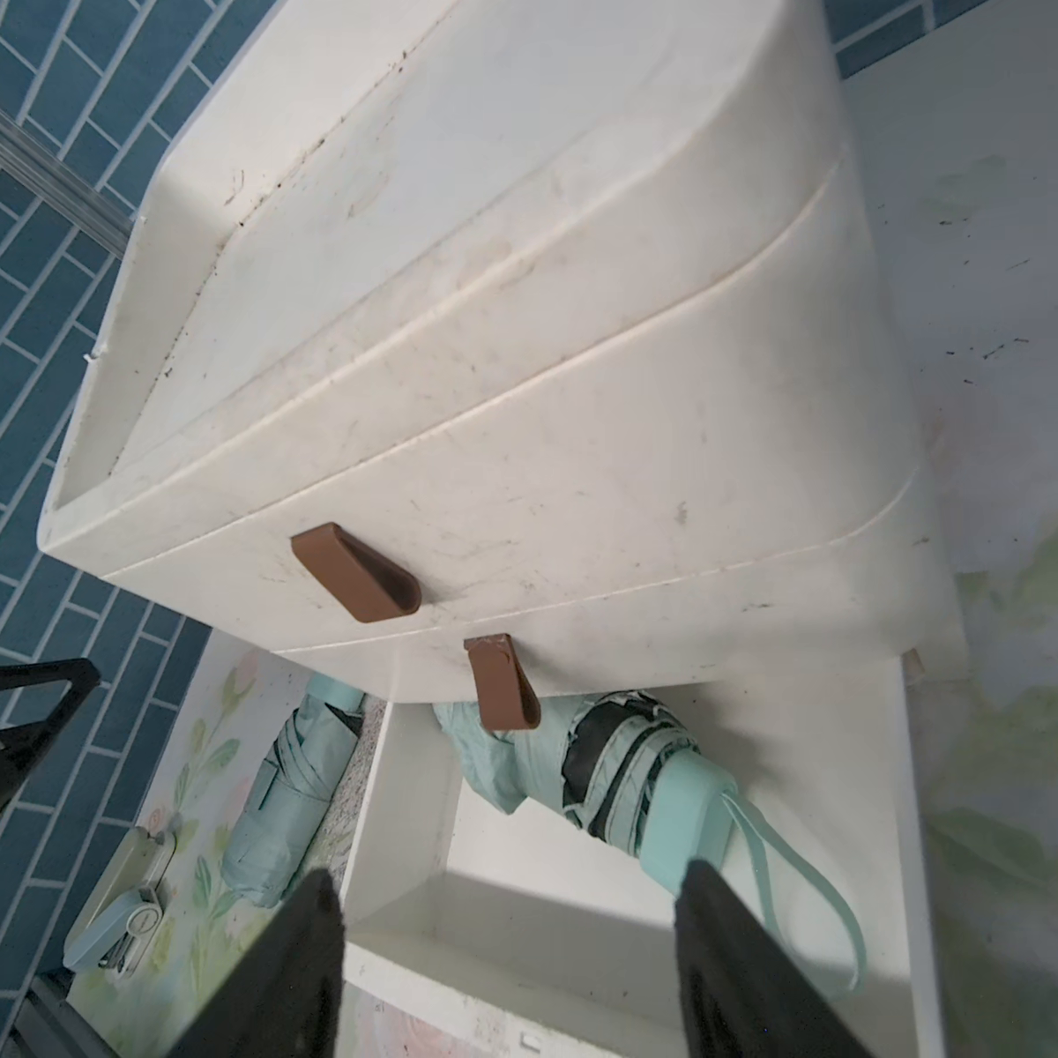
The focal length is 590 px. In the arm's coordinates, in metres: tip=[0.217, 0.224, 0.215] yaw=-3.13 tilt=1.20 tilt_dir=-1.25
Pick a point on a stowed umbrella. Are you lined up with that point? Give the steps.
Stowed umbrella: at (627, 779)
Where the gripper would land if it went straight down: (829, 963)
Offset right in the image ≈ -0.048 m
Offset up in the image ≈ 0.060 m
Image right, in the arm's axes = (cos(yaw), sin(yaw)) = (cos(-3.13), sin(-3.13)) = (-1.000, -0.012)
Image up, in the arm's axes = (-sin(yaw), cos(yaw)) = (0.012, -1.000)
Move = offset right × image right + offset up × image up = -0.048 × (-1.000, -0.012) + 0.060 × (0.012, -1.000) = (0.049, -0.059) m
Target = tip + move = (0.217, 0.224) + (0.049, -0.059) = (0.266, 0.165) m
Length of the move = √(0.049² + (-0.059)²) = 0.077 m
Lined up (within 0.02 m)? 0.077 ≥ 0.02, so no
